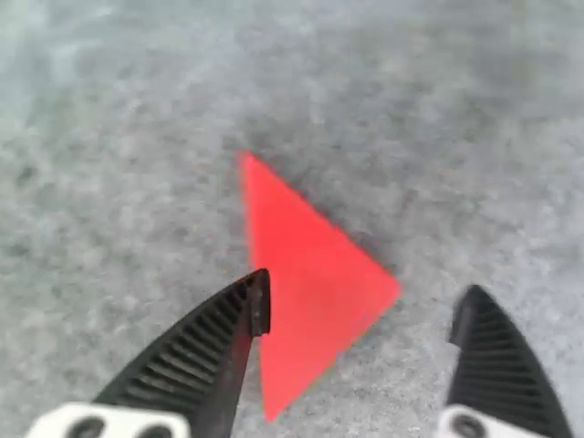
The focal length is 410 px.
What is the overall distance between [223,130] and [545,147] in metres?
0.108

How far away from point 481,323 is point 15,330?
142 millimetres

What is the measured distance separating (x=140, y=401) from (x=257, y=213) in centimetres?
7.0

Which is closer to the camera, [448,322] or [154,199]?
[154,199]

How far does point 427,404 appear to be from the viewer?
0.167 metres

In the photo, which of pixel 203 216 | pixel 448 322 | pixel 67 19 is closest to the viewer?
pixel 67 19

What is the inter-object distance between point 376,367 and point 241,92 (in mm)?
113

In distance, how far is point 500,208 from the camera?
14.6 cm

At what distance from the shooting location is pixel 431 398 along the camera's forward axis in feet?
0.545

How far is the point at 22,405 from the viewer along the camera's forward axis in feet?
0.474

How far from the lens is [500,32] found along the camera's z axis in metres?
0.131

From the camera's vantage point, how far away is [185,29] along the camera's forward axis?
118mm

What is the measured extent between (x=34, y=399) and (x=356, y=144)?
0.464ft

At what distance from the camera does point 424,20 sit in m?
0.127

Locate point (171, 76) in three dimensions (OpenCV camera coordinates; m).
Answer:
(-0.034, -0.040, 0.121)

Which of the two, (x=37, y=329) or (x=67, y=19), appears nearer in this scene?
(x=67, y=19)

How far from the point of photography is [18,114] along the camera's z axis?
11.9 cm

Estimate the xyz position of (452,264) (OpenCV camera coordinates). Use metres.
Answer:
(0.060, 0.018, 0.151)

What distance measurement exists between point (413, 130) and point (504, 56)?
3.6cm

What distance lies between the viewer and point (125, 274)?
0.139 m

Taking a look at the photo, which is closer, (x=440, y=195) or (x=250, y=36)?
(x=250, y=36)

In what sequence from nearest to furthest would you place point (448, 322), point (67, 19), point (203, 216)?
point (67, 19)
point (203, 216)
point (448, 322)

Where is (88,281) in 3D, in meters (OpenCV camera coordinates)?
(-0.065, 0.022, 0.137)
